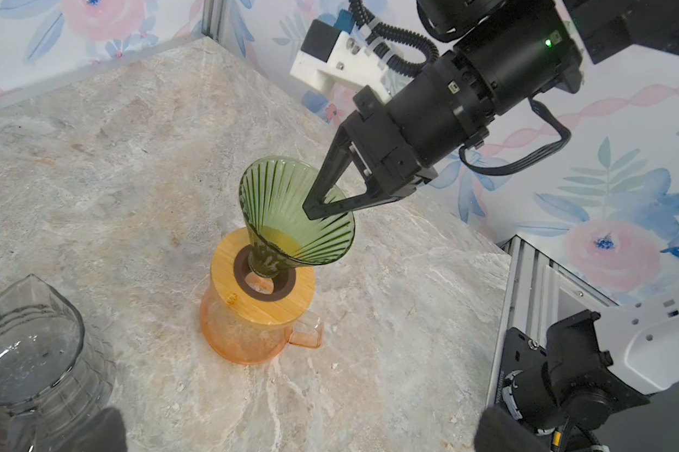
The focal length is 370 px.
tool tip to the wooden collar located at x=282, y=288 along axis	22 centimetres
lateral correction for the wooden collar located at x=282, y=288	Left
